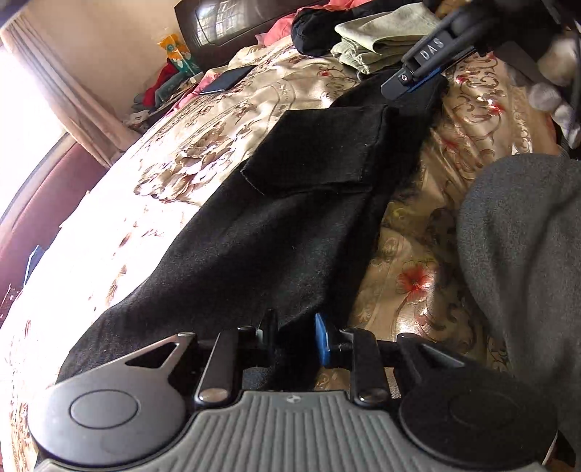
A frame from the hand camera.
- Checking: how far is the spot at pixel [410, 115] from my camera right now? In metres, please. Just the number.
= 0.253
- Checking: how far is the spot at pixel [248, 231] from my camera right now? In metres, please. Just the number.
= 0.208
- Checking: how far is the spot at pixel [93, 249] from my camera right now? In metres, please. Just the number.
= 0.451
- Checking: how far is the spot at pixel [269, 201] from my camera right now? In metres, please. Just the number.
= 0.227
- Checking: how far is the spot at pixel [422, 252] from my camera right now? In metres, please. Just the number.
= 0.177
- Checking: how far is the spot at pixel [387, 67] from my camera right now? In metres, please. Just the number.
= 0.364
